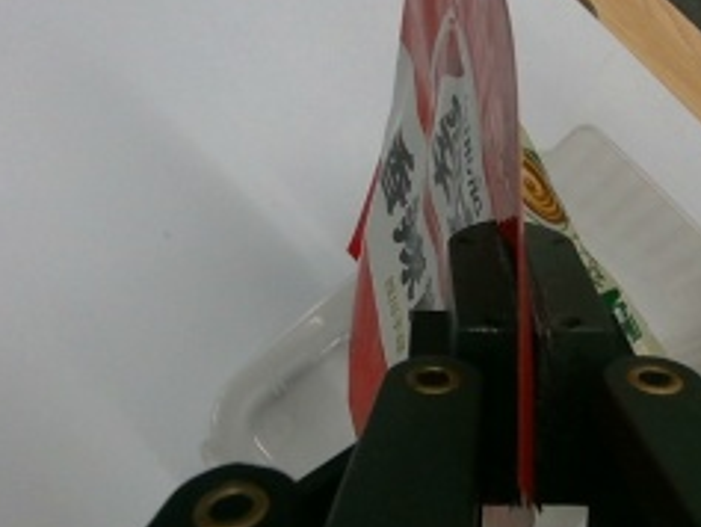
> What is the distance between the camera and point (x=7, y=1)?
[A] 41 cm [B] 12 cm [C] 27 cm [D] 18 cm
A
> What's the z-distance of point (x=28, y=34) from the camera?
[A] 82 cm [B] 350 cm [C] 40 cm [D] 170 cm
C
> Which is closer: point (x=643, y=489), point (x=317, y=196)?
[A] point (x=317, y=196) [B] point (x=643, y=489)
B
> What's the depth of point (x=300, y=330) in this frame?
[A] 32 cm [B] 54 cm [C] 18 cm [D] 93 cm
A
> how far point (x=28, y=34) from point (x=317, y=196)
[A] 34 cm [B] 103 cm [C] 19 cm [D] 59 cm
C
> does point (x=122, y=256) sit further than 90 cm away from the lens
[A] No [B] Yes
A
